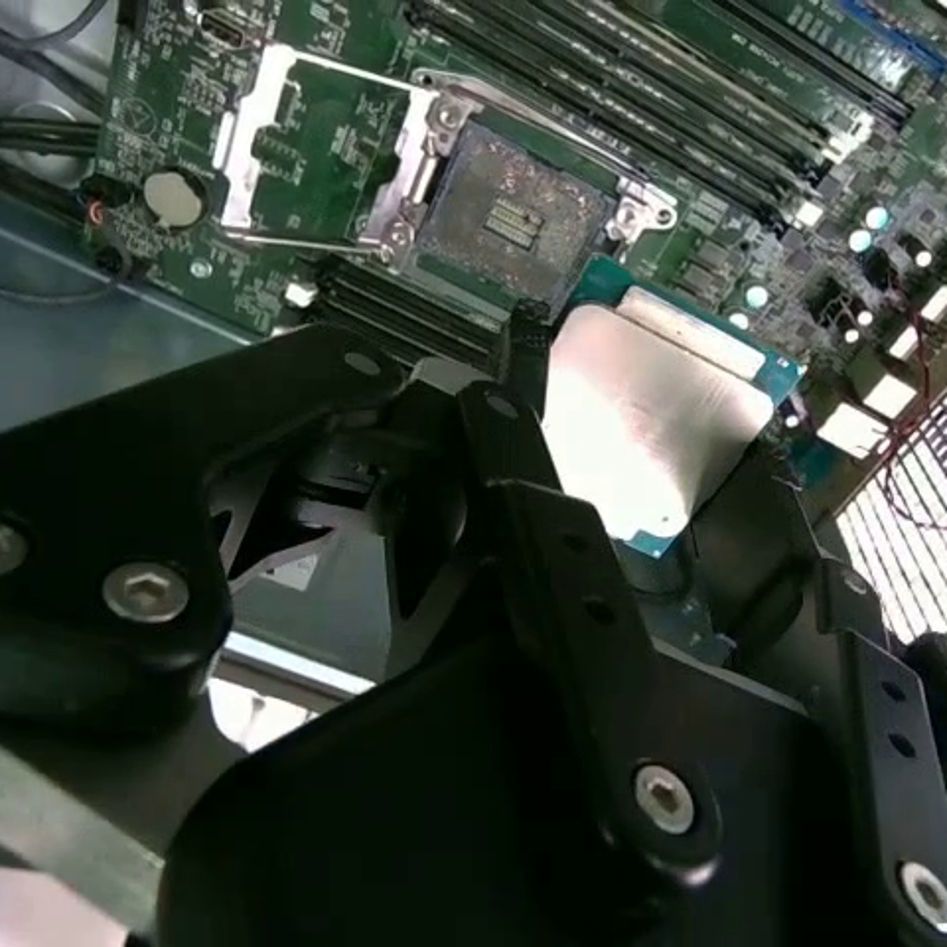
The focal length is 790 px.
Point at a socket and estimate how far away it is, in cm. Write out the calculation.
Pixel: (506, 218)
Endpoints: (485, 279), (543, 162)
Apparent size = √((543 - 485)² + (279 - 162)²) = 131 px
Actual size ≈ 4.8 cm
Depth = focal length · actual size / apparent size = 790 · 4.8 / 131 = 28.9 cm
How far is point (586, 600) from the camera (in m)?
0.08
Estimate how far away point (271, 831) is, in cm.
5.4
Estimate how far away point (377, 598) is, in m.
0.25
